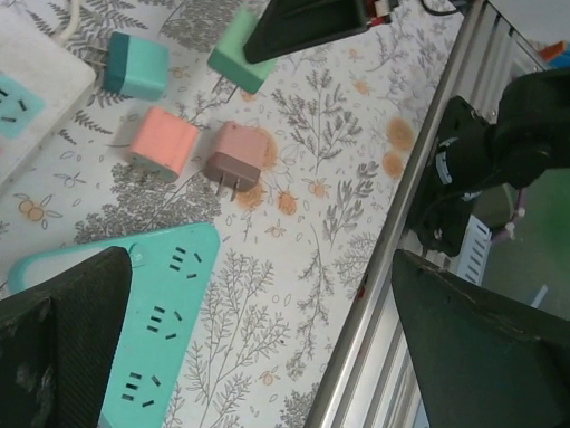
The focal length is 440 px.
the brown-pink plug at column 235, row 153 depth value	34 centimeters
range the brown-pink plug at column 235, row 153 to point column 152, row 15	15 centimeters
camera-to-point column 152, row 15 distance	37 centimeters
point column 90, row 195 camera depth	31 centimeters
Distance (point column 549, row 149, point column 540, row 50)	39 centimeters
